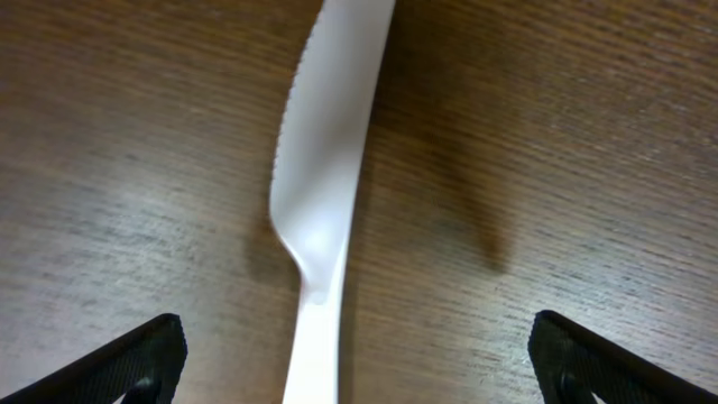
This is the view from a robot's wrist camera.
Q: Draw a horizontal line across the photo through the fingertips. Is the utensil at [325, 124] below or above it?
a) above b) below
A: a
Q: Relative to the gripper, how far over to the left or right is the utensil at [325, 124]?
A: left: 0.8 cm
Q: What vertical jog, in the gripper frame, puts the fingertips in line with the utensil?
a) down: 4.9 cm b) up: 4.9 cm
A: b
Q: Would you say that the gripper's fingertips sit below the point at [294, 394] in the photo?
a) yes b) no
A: b
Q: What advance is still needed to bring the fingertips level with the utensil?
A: 2.2 cm
